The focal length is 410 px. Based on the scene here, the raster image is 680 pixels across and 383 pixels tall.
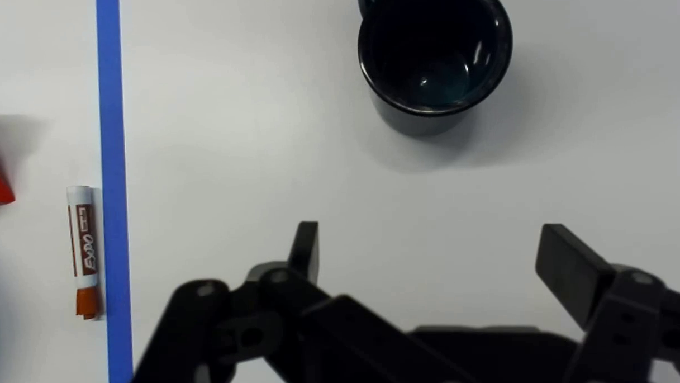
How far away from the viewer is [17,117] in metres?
0.408

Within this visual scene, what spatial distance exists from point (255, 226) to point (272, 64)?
15.1 cm

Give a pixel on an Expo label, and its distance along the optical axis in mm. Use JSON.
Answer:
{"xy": [84, 241], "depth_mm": 386}

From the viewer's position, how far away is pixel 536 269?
0.160 metres

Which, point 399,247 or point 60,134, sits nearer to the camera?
point 399,247

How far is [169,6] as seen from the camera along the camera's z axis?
397mm

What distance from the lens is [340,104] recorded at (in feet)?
1.228

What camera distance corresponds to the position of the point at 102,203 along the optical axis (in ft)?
1.292

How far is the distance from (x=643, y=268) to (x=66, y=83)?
550 mm

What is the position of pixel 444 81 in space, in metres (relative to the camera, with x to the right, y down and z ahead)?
(0.091, -0.096, 0.357)

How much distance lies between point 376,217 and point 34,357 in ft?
1.140

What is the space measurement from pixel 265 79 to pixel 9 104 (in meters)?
0.255

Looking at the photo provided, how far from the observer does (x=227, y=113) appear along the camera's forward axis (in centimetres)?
38.5

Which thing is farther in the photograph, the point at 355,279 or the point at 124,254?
the point at 124,254

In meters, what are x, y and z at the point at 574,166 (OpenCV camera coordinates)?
(0.202, -0.021, 0.349)

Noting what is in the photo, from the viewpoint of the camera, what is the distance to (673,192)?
0.339m

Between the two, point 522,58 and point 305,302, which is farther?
point 522,58

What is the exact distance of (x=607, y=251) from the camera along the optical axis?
0.342 meters
